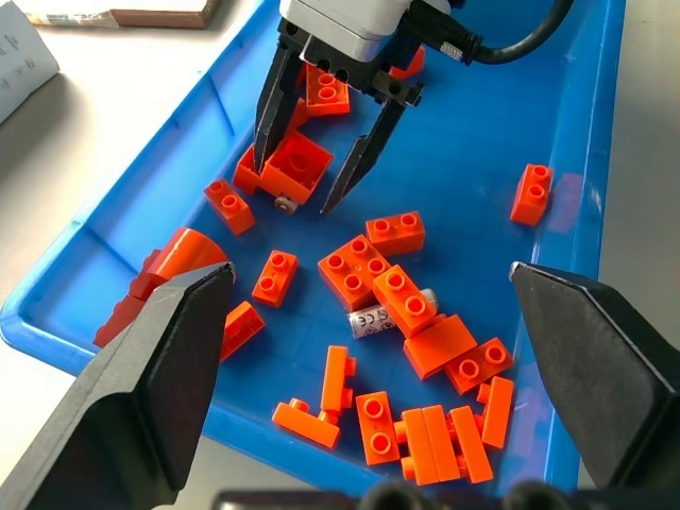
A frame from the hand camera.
Operator: I'd like the distance from the camera to the spot at (240, 239). (Unit: centimeters) Roughly is fine.
Robot: 24
Operator: I'd like the distance from the camera to the spot at (464, 283). (Unit: centimeters) Roughly is fine.
Robot: 22
Operator: I'd like the distance from the camera to the spot at (302, 317). (Unit: centimeters) Roughly is fine.
Robot: 22
